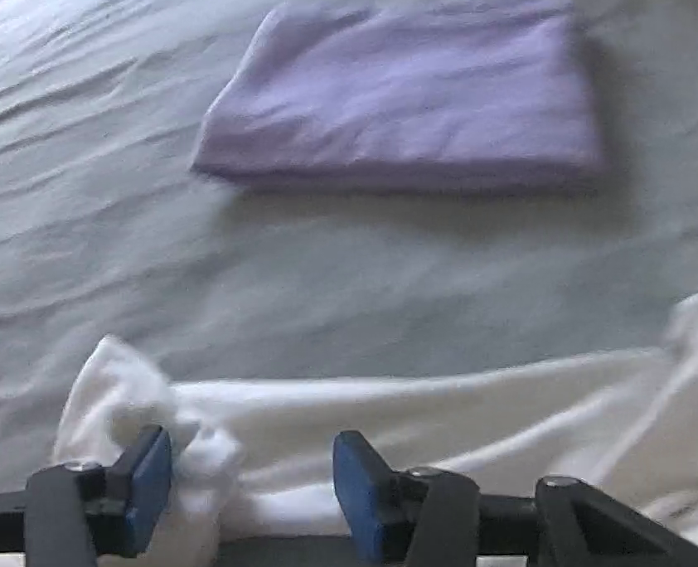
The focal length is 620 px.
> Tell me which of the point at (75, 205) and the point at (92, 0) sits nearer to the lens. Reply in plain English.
It's the point at (75, 205).
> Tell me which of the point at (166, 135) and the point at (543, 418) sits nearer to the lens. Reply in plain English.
It's the point at (543, 418).
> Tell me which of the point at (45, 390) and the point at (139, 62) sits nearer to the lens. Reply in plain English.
It's the point at (45, 390).
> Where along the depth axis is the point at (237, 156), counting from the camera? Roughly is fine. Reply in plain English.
Looks like 276 mm.
